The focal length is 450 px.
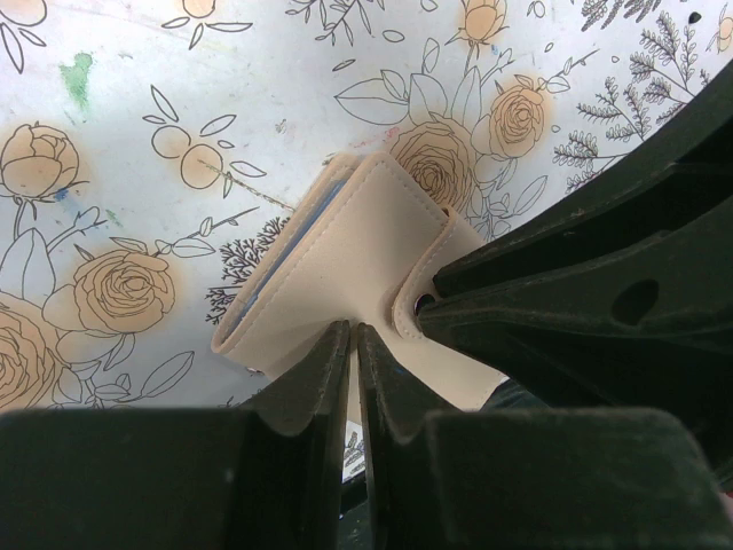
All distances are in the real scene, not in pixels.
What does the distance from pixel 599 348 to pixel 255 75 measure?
0.113 metres

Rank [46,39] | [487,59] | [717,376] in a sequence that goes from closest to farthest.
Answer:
[717,376]
[46,39]
[487,59]

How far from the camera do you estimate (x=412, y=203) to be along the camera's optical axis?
14.4 centimetres

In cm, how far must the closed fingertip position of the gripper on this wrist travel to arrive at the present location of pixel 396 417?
7.7

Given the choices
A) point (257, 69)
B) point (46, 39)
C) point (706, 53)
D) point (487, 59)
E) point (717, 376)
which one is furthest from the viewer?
point (706, 53)

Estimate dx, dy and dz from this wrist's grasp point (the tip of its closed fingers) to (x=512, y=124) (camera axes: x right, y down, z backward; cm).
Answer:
(6.0, -7.6, -1.8)

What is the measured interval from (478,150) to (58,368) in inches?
6.07

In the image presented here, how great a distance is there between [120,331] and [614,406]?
133 millimetres

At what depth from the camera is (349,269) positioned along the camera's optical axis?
142 mm

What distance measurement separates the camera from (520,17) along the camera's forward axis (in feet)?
0.506

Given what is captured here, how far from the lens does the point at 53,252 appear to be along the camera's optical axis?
0.119 meters

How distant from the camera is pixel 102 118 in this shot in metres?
0.114

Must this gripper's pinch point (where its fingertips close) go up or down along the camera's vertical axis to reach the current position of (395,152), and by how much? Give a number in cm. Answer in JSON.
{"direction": "up", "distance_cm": 6.1}

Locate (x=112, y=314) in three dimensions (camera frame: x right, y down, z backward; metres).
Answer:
(-0.072, 0.010, -0.130)

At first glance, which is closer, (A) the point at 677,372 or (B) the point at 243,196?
(A) the point at 677,372

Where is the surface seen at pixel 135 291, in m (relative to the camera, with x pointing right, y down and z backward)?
(-0.065, 0.004, -0.131)

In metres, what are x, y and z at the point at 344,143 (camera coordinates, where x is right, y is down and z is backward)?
(-0.004, -0.043, -0.143)

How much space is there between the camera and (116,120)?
11.5 centimetres

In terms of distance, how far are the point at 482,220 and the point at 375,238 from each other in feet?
0.182

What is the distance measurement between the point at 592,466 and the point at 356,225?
0.113 m

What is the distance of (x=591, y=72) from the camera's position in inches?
6.88

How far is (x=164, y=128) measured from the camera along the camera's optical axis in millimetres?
121

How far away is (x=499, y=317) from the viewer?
4.30 inches

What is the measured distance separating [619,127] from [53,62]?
0.204 meters

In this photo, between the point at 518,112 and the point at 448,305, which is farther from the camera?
the point at 518,112

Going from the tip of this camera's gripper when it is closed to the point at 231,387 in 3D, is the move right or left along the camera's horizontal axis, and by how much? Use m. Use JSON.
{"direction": "left", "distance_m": 0.041}

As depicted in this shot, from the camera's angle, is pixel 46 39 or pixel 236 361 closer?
pixel 46 39
